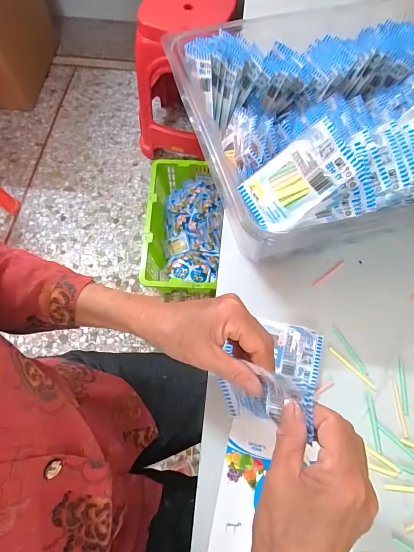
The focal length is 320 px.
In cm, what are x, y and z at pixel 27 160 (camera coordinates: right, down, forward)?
(-73.1, -47.2, 132.1)

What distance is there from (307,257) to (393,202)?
0.430 ft

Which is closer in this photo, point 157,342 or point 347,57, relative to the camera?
point 157,342

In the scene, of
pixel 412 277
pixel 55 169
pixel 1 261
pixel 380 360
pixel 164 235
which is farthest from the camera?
pixel 55 169

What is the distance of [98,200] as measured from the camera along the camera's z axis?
1251 millimetres

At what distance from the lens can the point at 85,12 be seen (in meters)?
1.515

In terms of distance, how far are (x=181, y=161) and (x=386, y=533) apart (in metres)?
1.070

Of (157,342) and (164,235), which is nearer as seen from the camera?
(157,342)

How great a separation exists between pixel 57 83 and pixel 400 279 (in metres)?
1.633

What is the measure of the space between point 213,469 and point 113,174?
1193 mm

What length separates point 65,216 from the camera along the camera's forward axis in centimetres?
121.4

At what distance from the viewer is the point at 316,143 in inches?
11.43

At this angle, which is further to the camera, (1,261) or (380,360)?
(380,360)

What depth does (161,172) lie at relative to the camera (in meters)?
1.125

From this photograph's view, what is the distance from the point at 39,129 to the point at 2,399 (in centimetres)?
144.1

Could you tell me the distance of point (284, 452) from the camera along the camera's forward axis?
0.227 m

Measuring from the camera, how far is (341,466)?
201 mm

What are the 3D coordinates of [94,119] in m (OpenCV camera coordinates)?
(-0.482, -0.671, 1.388)

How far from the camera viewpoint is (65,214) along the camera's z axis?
3.997ft

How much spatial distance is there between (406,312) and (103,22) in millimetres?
1857

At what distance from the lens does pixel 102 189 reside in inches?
50.03

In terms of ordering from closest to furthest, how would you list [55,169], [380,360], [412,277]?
[380,360] → [412,277] → [55,169]

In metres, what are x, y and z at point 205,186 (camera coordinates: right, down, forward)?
(-0.005, -0.319, 1.161)
